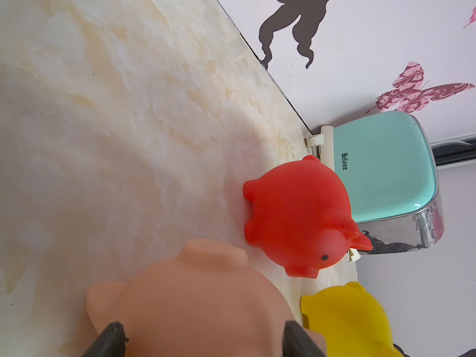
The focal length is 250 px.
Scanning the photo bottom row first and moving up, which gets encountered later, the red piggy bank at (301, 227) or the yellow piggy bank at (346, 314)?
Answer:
the red piggy bank
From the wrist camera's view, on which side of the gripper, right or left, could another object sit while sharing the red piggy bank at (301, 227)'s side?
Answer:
right
